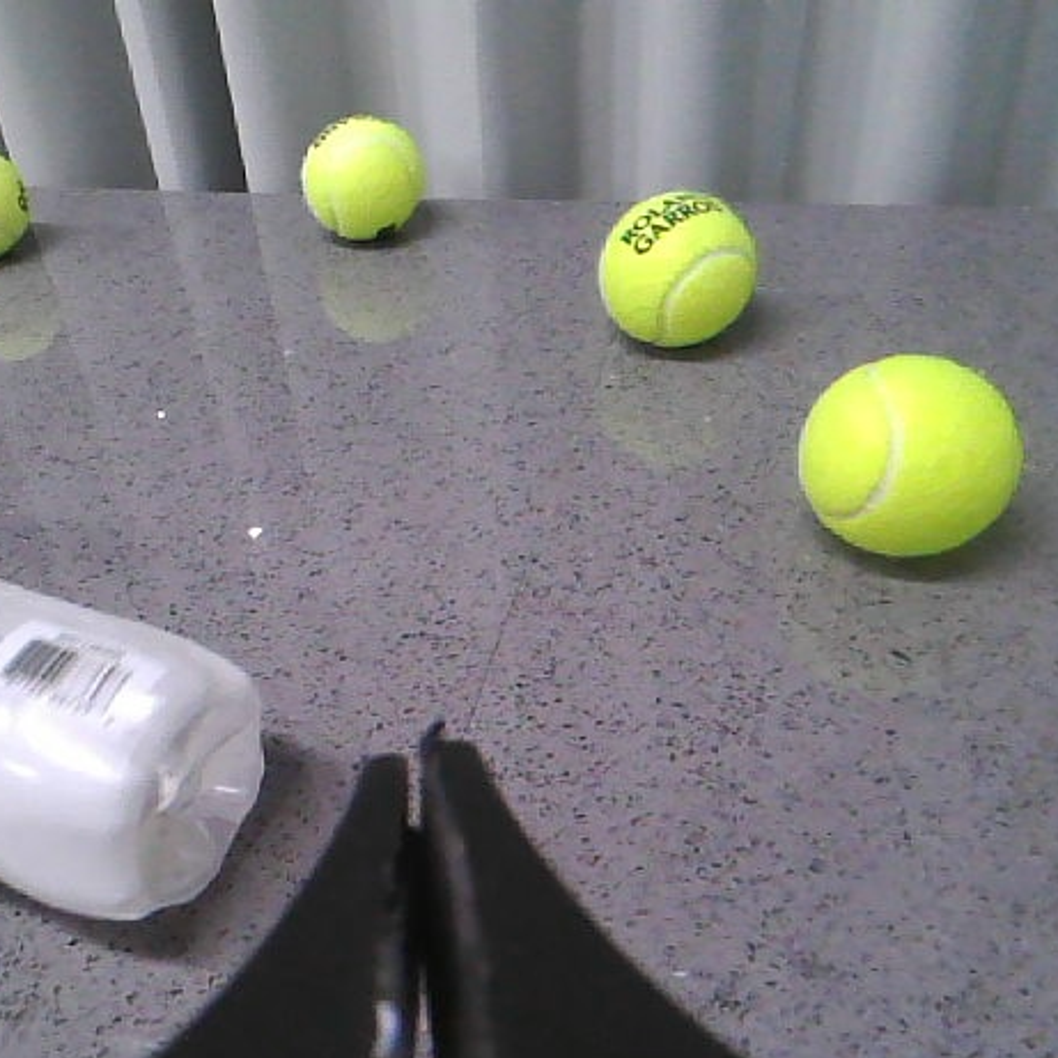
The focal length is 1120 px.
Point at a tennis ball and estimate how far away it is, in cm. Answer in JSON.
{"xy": [675, 269], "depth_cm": 47.0}
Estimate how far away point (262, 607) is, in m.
0.389
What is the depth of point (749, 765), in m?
0.313
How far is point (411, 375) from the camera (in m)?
0.511
